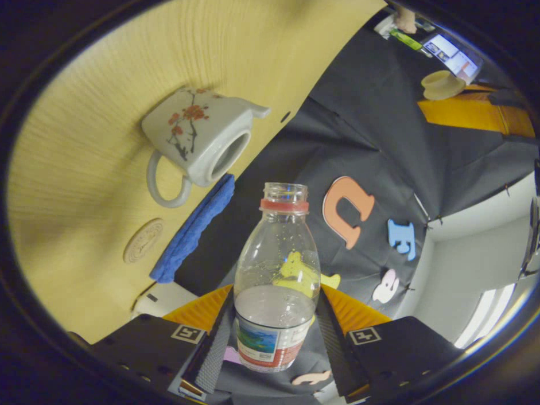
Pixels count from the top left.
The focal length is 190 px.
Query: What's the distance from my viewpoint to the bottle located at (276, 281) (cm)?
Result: 10 centimetres
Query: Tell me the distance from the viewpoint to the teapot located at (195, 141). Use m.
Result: 0.11 metres
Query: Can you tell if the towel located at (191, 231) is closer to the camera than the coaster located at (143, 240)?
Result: No
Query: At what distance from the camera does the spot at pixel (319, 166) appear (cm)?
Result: 86 centimetres
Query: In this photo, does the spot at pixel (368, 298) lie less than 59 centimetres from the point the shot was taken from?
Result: No
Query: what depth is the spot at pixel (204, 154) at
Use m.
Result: 0.11 metres
